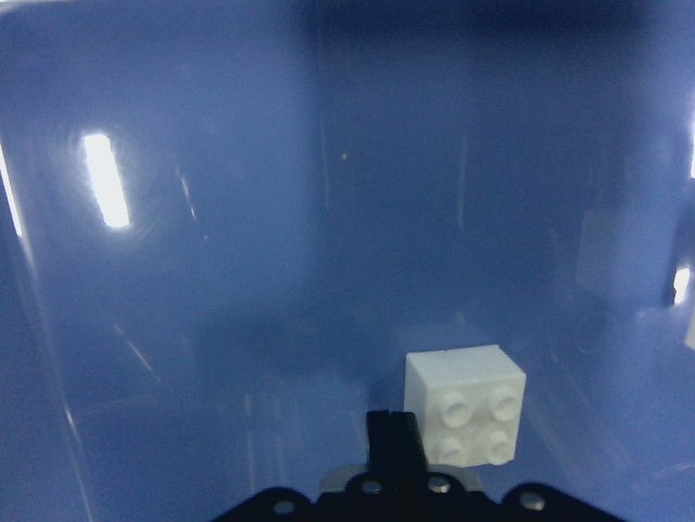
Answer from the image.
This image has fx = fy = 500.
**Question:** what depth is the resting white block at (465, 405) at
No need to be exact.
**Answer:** About 6 inches

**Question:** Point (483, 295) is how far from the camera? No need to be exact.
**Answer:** About 6 inches

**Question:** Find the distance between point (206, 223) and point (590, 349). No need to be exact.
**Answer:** About 5 inches

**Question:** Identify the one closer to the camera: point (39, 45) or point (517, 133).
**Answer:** Point (39, 45)

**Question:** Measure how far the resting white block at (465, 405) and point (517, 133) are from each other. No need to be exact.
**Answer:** About 3 inches

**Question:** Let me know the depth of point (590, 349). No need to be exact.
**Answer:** About 7 inches

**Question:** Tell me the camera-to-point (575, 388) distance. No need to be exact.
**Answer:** About 7 inches

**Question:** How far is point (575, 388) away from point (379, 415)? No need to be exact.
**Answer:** About 3 inches

